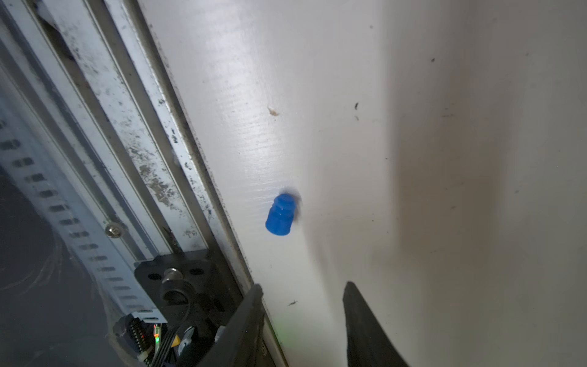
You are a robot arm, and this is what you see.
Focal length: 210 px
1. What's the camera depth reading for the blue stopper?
approx. 121mm
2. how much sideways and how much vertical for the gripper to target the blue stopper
12mm to the left / 15mm up
